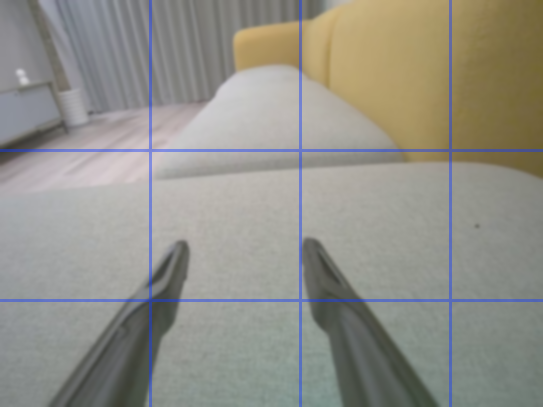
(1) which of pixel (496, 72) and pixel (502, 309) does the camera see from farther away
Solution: pixel (496, 72)
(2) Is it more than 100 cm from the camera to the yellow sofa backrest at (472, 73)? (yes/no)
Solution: No
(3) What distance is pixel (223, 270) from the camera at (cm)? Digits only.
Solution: 22.2
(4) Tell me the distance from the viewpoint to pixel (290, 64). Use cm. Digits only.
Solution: 261.8
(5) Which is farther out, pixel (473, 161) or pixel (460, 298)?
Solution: pixel (473, 161)
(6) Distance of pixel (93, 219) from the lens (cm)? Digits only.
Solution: 30.7
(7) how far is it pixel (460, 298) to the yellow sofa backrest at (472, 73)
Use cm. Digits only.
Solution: 45.4
